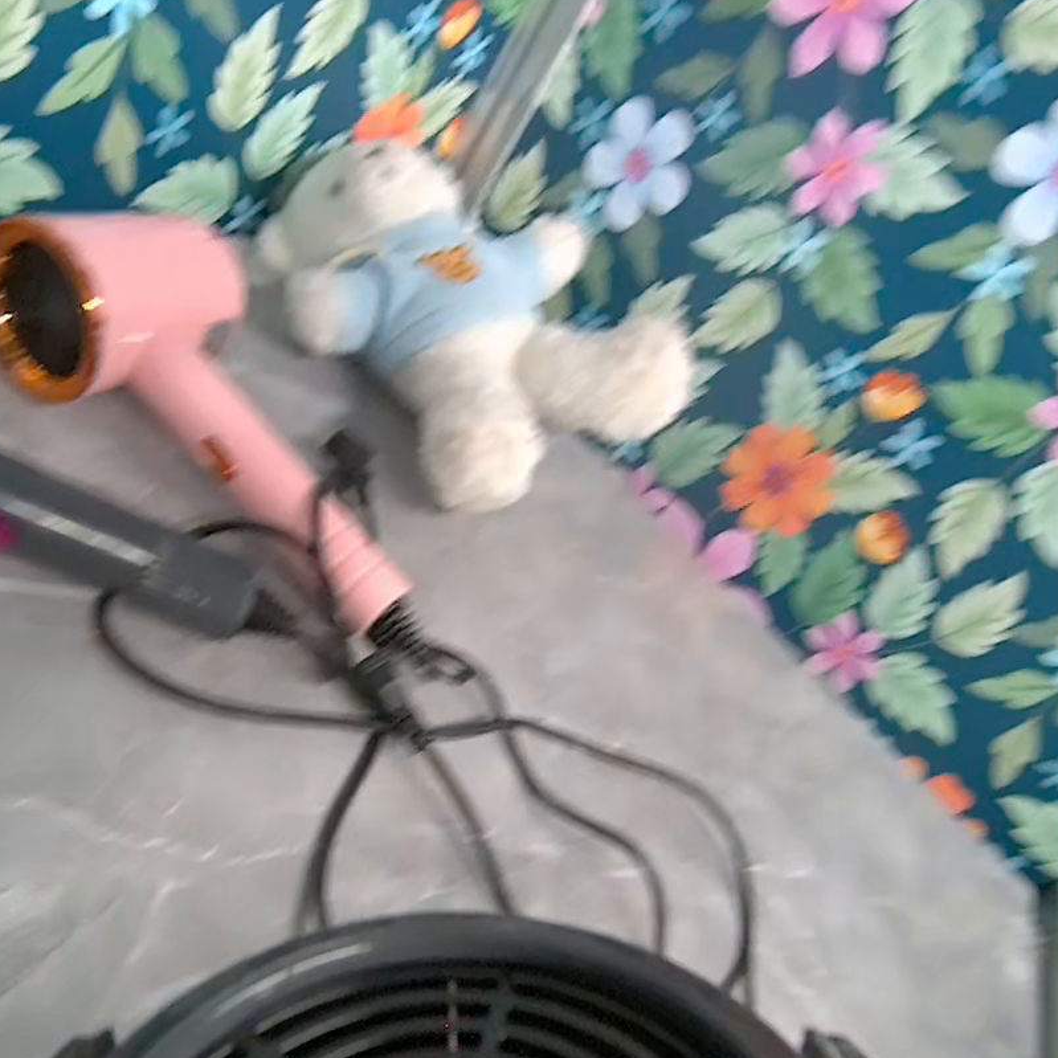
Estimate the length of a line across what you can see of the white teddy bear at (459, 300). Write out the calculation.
True size ≈ 23.6 cm
Edges: (330, 154), (573, 428)
Size in the image = √((573 − 330)² + (428 − 154)²) = 366 px
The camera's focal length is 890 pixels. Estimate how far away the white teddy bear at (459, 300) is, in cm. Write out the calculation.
Distance from the camera = focal length × true size / size in the image = 890 × 23.6 / 366 = 57.4 cm
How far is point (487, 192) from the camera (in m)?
0.771
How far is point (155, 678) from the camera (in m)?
0.350
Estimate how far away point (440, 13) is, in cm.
62.5
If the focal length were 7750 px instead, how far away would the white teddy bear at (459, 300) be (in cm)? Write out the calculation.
Distance from the camera = focal length × true size / size in the image = 7750 × 23.6 / 366 = 499.7 cm
